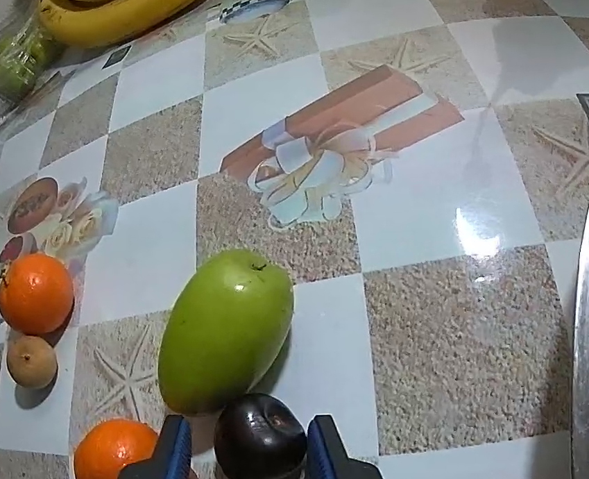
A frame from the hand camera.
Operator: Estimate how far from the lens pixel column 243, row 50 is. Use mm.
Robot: about 229 mm
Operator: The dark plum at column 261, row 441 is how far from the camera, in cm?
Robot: about 11.0 cm
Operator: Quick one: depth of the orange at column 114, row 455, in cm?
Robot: about 11.1 cm
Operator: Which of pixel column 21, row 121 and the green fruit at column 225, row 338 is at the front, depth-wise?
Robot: the green fruit at column 225, row 338
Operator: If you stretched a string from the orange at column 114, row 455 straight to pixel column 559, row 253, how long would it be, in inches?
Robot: about 6.3 in
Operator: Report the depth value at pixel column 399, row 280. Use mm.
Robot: about 141 mm
